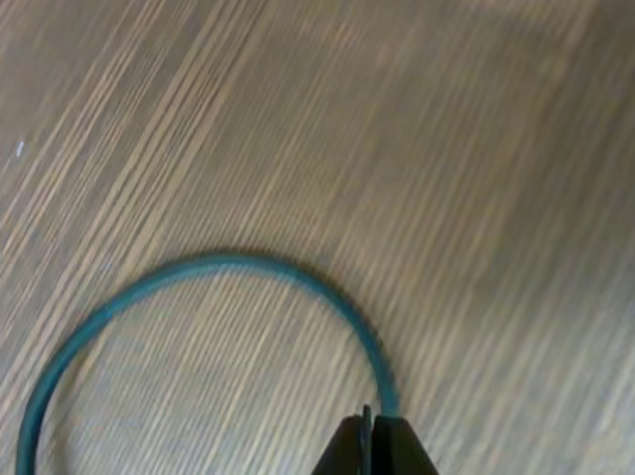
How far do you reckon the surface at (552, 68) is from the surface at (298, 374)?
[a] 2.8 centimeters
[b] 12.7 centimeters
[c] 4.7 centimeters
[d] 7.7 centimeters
[b]
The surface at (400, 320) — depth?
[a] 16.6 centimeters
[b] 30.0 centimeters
[a]
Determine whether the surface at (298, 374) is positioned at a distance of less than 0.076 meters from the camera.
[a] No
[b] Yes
[a]
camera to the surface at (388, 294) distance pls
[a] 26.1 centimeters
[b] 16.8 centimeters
[b]
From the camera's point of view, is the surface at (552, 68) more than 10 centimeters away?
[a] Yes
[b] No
[a]
